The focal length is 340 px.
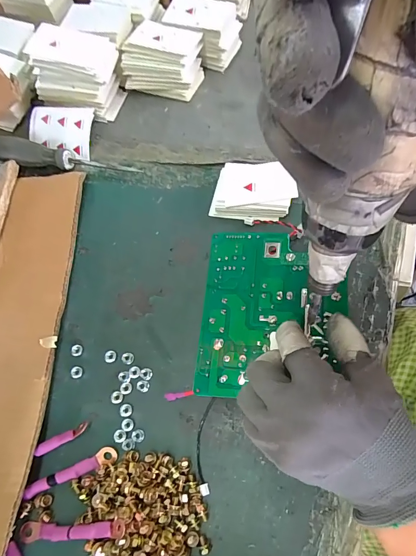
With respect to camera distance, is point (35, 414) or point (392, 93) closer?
point (392, 93)

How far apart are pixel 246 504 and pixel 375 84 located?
30.7 cm

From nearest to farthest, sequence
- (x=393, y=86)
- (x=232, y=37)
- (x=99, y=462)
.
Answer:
1. (x=393, y=86)
2. (x=99, y=462)
3. (x=232, y=37)

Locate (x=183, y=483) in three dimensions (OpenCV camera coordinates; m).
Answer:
(-0.023, 0.188, 0.281)

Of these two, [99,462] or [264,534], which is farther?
[99,462]

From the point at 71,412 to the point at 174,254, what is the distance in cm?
20.0

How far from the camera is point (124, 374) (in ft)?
1.14

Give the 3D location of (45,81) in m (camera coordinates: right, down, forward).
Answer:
(-0.195, -0.230, 0.506)

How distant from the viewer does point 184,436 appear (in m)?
0.31

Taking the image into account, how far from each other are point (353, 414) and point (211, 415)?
0.578 ft

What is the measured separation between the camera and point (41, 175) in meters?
0.50

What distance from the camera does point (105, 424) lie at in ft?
1.07

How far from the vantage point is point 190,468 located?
0.29 meters

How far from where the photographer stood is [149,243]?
0.42m

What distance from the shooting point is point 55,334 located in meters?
0.37

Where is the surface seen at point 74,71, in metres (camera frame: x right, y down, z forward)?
(-0.151, -0.232, 0.480)

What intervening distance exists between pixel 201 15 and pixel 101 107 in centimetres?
17.2

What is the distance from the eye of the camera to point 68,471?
0.31 meters

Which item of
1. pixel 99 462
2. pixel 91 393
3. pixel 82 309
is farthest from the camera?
pixel 82 309

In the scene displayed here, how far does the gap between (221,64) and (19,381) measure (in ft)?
1.55

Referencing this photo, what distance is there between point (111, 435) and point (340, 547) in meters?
0.23

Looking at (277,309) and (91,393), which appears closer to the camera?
(277,309)

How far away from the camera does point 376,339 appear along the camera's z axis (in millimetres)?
312
